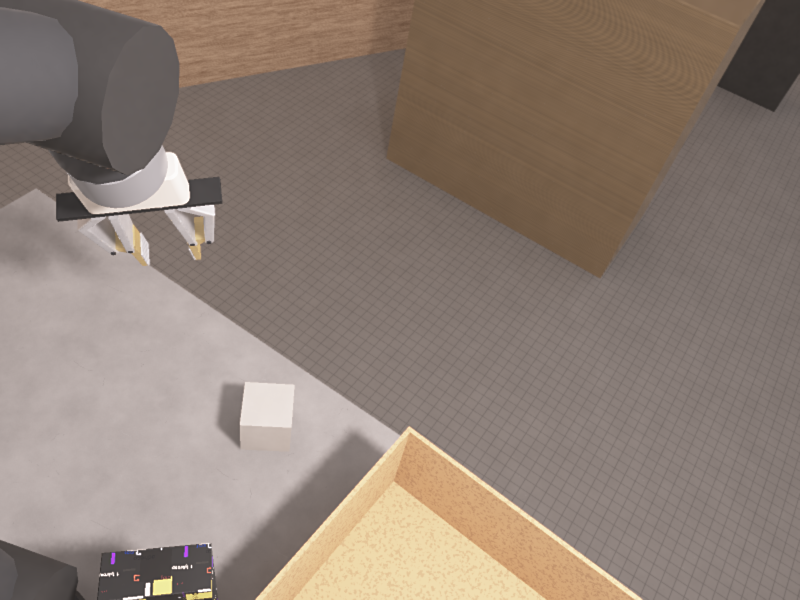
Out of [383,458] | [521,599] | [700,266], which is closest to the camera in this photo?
[383,458]

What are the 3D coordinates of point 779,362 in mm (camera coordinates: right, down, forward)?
(1213, 200, 2297)

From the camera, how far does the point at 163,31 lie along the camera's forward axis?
437 mm

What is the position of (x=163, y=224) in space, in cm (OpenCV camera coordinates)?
(-74.5, -23.8, 226.3)

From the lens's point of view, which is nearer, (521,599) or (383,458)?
(383,458)

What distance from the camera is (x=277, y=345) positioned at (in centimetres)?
203.7

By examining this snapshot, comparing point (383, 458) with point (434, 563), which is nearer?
point (383, 458)

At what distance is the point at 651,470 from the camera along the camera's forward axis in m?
1.97

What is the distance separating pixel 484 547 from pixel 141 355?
1.569 feet

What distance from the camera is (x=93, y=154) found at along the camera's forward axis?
0.42m

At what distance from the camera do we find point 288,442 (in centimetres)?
83.3

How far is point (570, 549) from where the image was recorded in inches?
27.56

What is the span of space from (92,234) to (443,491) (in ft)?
1.45

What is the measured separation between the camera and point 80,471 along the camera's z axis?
0.80 meters

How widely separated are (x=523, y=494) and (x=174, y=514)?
1247 mm

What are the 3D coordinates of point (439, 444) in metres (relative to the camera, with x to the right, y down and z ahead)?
(0.105, 0.385, 1.916)

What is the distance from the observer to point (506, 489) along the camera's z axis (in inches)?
73.30

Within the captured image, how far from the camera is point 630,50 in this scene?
1.90 metres

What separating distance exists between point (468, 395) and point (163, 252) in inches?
40.04

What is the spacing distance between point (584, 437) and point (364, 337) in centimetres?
68.3

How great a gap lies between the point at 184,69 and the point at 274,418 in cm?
220.9

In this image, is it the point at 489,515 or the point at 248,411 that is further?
the point at 248,411

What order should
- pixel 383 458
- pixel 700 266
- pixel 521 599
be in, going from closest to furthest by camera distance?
1. pixel 383 458
2. pixel 521 599
3. pixel 700 266
